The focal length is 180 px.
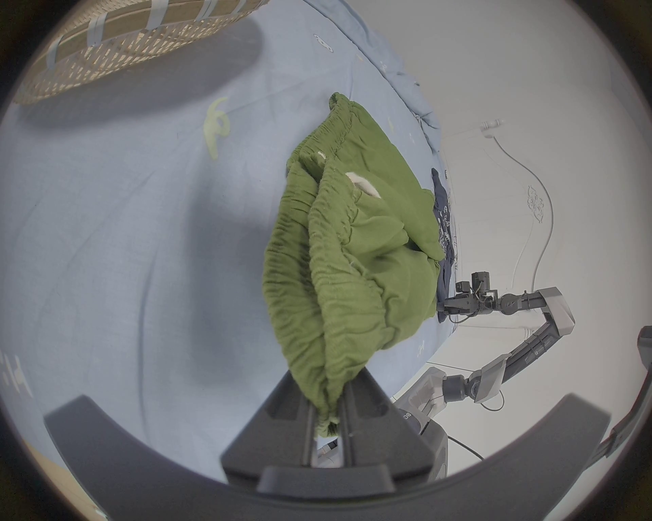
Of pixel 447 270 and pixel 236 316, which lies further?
pixel 447 270

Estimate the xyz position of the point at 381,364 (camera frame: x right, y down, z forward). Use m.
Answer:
(0.080, 0.152, 0.229)

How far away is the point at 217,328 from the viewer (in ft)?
0.310

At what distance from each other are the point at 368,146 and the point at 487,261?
40.00 inches

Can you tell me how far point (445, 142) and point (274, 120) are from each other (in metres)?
1.525

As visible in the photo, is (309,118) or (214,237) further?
(309,118)

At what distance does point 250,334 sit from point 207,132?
0.145m

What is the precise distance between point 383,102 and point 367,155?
32.2 cm

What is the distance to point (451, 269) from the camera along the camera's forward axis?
2.329 ft

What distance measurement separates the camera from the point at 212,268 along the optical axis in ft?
0.316

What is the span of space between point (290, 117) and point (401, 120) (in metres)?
0.493

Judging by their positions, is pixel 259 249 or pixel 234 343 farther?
pixel 259 249

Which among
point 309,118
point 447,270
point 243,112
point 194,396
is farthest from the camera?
point 447,270

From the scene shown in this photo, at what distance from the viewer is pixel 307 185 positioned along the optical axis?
0.392 ft

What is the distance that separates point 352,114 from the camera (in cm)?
18.8

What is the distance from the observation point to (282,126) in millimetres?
136

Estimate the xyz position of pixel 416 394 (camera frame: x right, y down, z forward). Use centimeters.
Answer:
(22.1, 33.0, 33.5)

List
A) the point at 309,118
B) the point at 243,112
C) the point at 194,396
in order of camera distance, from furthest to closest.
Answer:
the point at 309,118 → the point at 243,112 → the point at 194,396

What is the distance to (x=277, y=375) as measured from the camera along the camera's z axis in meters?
0.118

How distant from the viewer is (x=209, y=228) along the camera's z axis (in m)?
0.097

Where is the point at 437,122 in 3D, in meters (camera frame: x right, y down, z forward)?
(0.583, -0.724, 0.679)

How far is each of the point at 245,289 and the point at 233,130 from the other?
119 mm

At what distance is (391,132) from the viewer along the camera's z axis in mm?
334
